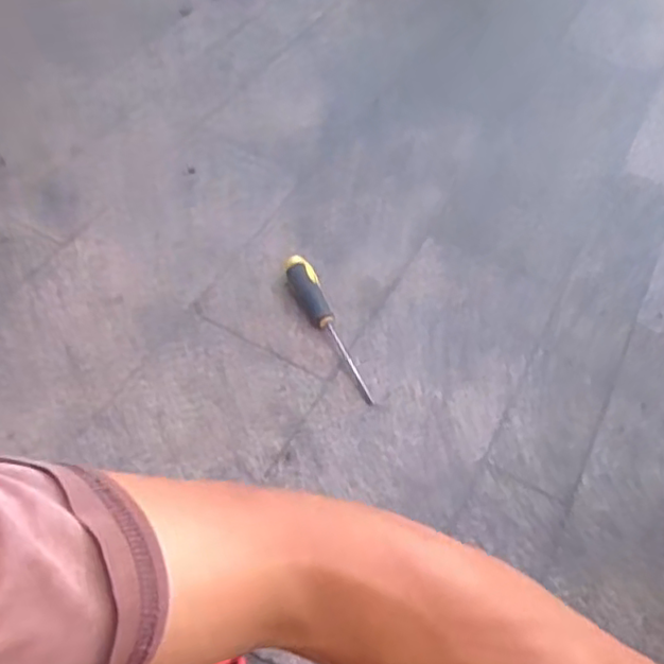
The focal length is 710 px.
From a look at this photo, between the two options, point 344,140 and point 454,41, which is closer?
point 344,140

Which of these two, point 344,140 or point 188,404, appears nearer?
point 188,404

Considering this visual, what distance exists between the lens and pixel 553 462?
0.801m

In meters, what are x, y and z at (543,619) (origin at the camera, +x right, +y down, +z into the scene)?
(0.094, 0.128, 0.315)

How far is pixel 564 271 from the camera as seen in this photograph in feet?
3.236

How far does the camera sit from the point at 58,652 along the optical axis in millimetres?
239

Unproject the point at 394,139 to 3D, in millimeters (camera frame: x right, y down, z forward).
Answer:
(96, -299, 1101)

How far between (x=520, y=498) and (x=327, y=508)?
50.2 centimetres

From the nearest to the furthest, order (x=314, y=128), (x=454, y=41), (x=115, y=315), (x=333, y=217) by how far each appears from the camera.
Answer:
(x=115, y=315) → (x=333, y=217) → (x=314, y=128) → (x=454, y=41)

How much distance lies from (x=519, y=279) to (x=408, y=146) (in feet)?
0.939

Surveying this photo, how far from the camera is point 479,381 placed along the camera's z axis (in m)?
0.853

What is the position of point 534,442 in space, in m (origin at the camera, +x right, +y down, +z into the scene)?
(0.233, 0.128, 0.816)

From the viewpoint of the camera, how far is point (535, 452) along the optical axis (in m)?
0.808

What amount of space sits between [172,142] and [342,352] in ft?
1.527

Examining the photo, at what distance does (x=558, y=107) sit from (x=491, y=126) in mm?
147

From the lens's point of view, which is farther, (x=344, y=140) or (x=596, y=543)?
(x=344, y=140)

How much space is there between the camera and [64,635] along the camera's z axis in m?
0.239

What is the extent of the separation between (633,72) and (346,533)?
4.069 feet

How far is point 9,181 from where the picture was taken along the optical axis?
955mm

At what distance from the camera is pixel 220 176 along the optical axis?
3.394 ft

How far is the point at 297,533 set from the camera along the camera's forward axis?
0.305 m

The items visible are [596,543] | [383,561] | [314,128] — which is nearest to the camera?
[383,561]

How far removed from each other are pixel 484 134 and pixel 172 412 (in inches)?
26.79
